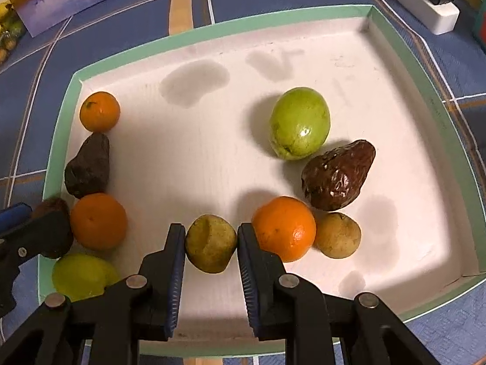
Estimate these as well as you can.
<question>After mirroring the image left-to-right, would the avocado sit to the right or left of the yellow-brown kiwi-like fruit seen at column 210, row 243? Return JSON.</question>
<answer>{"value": "left"}</answer>
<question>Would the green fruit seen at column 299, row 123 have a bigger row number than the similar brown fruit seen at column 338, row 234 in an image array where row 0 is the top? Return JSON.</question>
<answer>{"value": "no"}</answer>
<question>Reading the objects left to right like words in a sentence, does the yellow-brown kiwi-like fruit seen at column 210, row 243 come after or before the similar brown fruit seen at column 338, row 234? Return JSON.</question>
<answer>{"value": "before"}</answer>
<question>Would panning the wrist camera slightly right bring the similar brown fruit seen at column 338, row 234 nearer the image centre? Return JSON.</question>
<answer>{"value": "yes"}</answer>
